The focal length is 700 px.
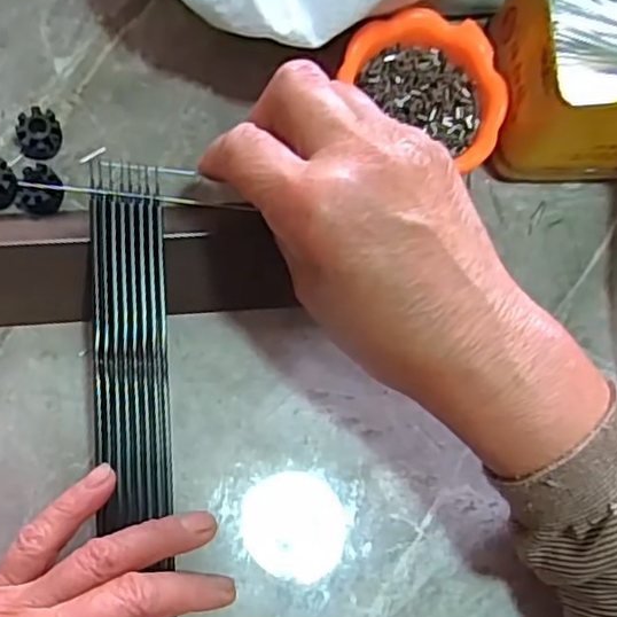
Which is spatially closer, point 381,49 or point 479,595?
point 479,595

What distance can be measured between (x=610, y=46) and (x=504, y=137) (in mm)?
60

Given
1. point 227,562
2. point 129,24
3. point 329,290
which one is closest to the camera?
point 329,290

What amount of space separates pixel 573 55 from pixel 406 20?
0.256 feet

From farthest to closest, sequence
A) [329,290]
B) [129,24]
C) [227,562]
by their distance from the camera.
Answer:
[129,24] > [227,562] > [329,290]

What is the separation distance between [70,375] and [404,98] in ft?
0.68

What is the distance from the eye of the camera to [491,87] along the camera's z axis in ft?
1.19

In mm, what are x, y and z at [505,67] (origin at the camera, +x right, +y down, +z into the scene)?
(87, -104, 364)

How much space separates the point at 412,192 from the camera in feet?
0.82

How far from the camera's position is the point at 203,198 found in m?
0.34

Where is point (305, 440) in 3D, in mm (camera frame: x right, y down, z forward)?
(-2, 61, 313)

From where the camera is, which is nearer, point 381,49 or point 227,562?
point 227,562

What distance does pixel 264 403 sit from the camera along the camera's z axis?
31.5cm

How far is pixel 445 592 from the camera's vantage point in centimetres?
30.6

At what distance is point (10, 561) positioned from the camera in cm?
24.5

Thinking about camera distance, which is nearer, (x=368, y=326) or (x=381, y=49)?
(x=368, y=326)

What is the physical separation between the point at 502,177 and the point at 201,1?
162 millimetres

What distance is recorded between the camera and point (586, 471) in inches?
9.83

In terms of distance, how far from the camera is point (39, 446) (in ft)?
0.94

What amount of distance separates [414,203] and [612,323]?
6.70 inches

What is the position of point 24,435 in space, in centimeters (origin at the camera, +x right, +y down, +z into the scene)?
(-12.3, 5.5, 28.7)

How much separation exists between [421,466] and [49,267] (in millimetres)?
189

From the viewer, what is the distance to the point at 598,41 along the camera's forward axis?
1.212 feet
